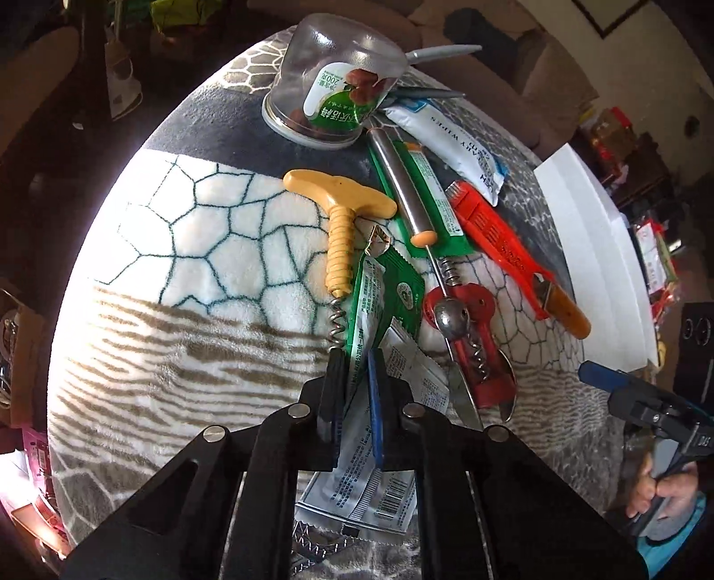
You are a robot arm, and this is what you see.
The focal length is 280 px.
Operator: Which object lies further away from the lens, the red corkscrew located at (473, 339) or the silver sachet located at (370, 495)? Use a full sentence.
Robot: Checking the red corkscrew located at (473, 339) against the silver sachet located at (370, 495), the farther from the camera turns out to be the red corkscrew.
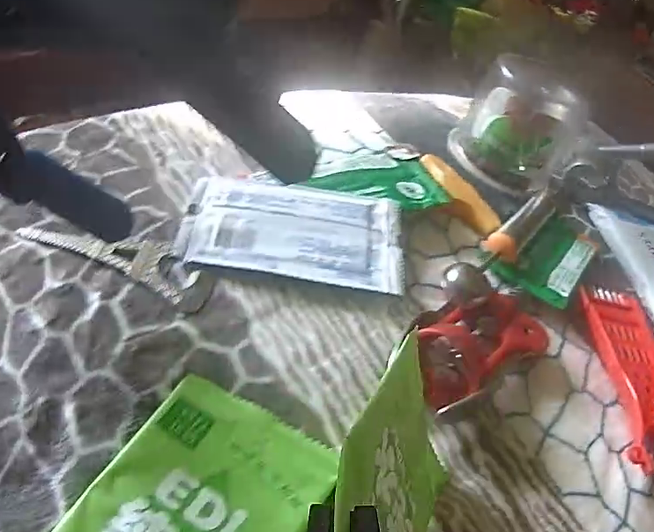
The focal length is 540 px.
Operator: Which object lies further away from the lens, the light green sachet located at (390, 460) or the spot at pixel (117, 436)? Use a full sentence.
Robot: Checking the light green sachet located at (390, 460) against the spot at pixel (117, 436), the farther from the camera turns out to be the spot at pixel (117, 436).
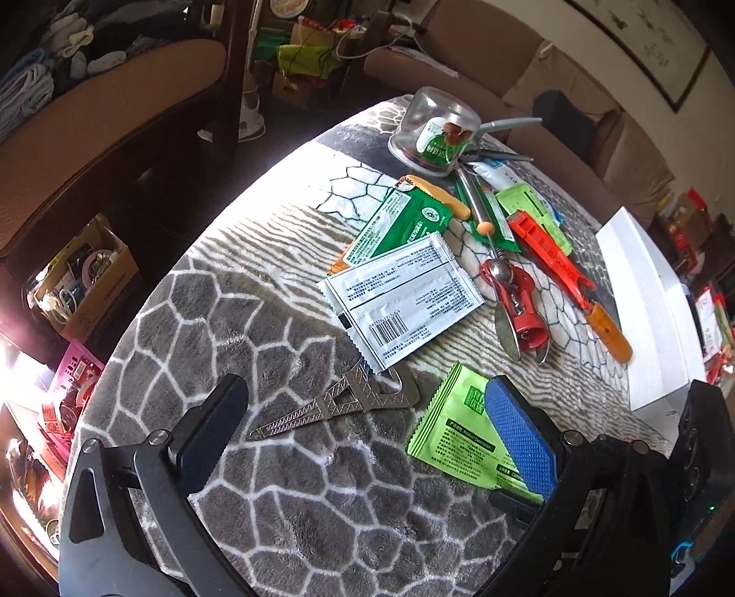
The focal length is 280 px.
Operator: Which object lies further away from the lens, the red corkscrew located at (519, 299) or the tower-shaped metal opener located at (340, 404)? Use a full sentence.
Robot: Checking the red corkscrew located at (519, 299) against the tower-shaped metal opener located at (340, 404), the farther from the camera turns out to be the red corkscrew.
